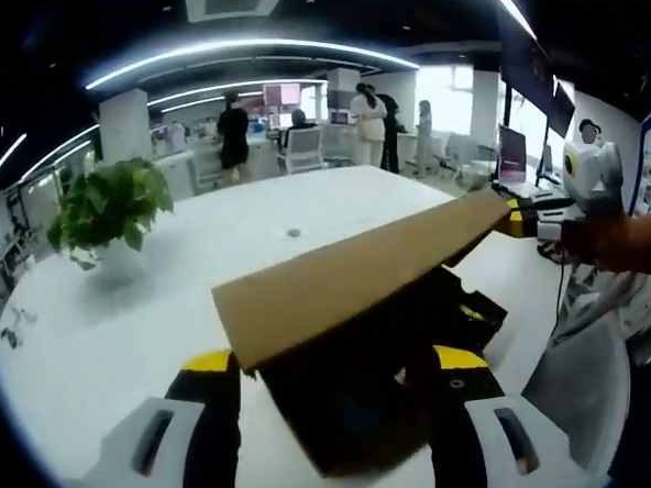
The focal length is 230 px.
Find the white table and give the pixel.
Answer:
(118, 317)

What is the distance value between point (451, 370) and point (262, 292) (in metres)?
0.092

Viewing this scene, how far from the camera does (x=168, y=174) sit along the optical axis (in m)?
2.406

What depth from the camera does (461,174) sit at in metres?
2.349

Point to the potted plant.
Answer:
(105, 207)

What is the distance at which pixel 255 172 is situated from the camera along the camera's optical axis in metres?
2.947

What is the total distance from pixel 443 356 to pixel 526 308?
439 millimetres

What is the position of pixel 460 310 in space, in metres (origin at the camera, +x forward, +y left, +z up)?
(0.284, -0.193, -0.095)

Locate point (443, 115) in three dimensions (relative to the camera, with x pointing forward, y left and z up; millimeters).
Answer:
(4067, -2566, 2851)

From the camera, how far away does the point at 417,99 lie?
4468 mm

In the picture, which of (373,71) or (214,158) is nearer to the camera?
(214,158)

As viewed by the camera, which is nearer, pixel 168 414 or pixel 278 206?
pixel 168 414

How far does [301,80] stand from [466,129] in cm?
431.9

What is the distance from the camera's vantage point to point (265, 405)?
0.775ft

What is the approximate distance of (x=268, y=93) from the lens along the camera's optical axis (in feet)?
9.093

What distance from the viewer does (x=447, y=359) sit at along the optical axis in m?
0.087

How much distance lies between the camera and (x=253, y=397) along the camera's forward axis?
0.244 m

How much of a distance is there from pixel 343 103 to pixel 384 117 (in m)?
1.142

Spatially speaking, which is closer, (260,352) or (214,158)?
(260,352)

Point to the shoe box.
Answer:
(360,399)
